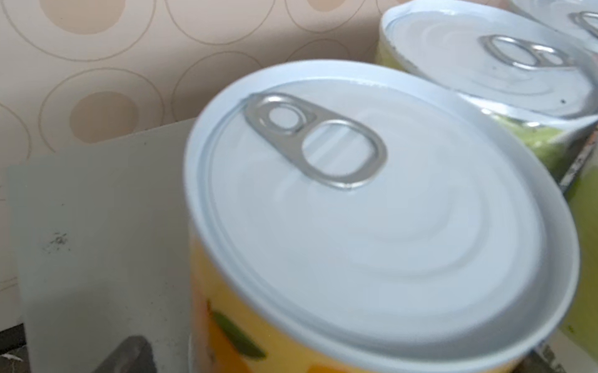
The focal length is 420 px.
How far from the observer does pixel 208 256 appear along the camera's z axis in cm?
6.6

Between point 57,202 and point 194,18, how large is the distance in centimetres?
26.3

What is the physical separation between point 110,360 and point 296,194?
51 millimetres

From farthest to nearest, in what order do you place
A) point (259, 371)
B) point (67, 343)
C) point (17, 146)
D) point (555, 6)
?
point (17, 146)
point (555, 6)
point (67, 343)
point (259, 371)

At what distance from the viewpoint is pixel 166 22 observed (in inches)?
14.09

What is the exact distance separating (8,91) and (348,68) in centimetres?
34.6

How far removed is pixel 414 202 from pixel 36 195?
5.10 inches

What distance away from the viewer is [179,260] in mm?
138

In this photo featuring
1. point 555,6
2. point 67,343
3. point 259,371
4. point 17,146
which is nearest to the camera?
point 259,371

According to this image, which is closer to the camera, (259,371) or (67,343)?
(259,371)

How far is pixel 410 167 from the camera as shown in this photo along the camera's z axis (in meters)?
0.083

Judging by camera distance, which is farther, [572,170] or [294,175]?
[572,170]

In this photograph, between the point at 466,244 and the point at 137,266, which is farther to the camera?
the point at 137,266

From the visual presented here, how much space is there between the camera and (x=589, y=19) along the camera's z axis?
16.4cm

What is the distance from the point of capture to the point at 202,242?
67mm

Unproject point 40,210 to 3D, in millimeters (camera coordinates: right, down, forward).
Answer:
(-84, 6, 144)

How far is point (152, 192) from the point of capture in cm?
15.4

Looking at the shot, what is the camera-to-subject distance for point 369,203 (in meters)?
0.076

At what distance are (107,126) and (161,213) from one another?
0.962 feet

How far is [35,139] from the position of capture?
37.9 cm

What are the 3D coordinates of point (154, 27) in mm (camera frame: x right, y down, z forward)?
(-124, -130, 356)

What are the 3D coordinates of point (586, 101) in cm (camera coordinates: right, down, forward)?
(8.5, -2.4, 11.7)

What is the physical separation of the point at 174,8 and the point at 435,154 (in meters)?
0.329
